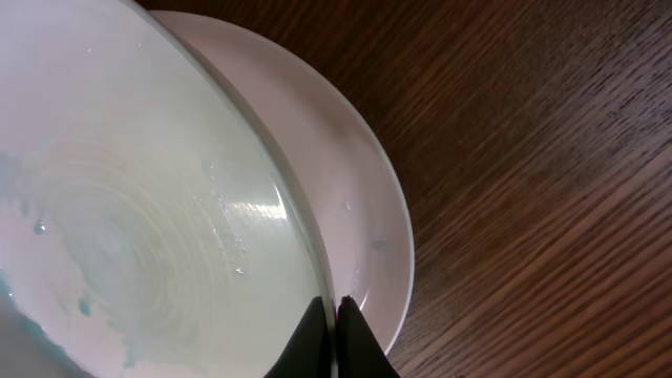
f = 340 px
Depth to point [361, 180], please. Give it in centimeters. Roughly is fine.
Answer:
13
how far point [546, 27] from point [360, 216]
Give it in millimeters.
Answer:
93
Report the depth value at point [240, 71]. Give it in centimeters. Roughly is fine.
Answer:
12
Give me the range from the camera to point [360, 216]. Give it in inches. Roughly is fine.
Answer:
5
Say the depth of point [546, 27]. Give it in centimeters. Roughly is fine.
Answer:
11
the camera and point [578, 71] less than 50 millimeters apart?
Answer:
no
